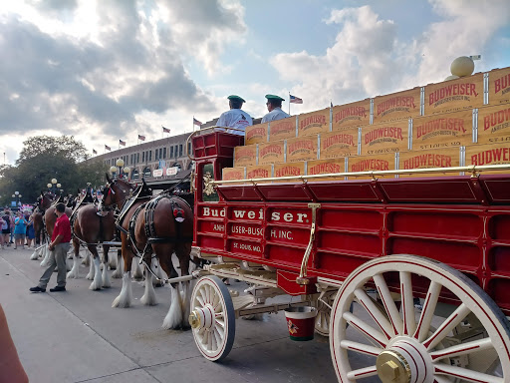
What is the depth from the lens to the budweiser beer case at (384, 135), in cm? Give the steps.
Opposite edges: (360, 140), (408, 135)
True size parallel to the image plane: about 38.7 cm
Apparent size = sqrt((408 - 360)^2 + (140 - 135)^2) = 48 px
Focal length: about 390 px
Distance from the camera = focal length * true size / apparent size = 390 * 38.7 / 48 = 314.4 cm
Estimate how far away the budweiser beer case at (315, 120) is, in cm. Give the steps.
Opposite edges: (297, 126), (329, 119)
True size parallel to the image plane: about 31.9 cm
Apparent size = sqrt((329 - 297)^2 + (126 - 119)^2) = 33 px
Distance from the camera = focal length * true size / apparent size = 390 * 31.9 / 33 = 377.0 cm
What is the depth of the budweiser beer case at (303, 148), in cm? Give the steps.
Opposite edges: (286, 148), (317, 148)
True size parallel to the image plane: about 30.4 cm
Apparent size = 317 - 286 = 31 px
Distance from the camera = focal length * true size / apparent size = 390 * 30.4 / 31 = 382.5 cm
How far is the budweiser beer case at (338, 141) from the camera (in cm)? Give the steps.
Opposite edges: (319, 146), (357, 141)
True size parallel to the image plane: about 34.5 cm
Apparent size = sqrt((357 - 319)^2 + (146 - 141)^2) = 38 px
Distance from the camera = focal length * true size / apparent size = 390 * 34.5 / 38 = 354.1 cm
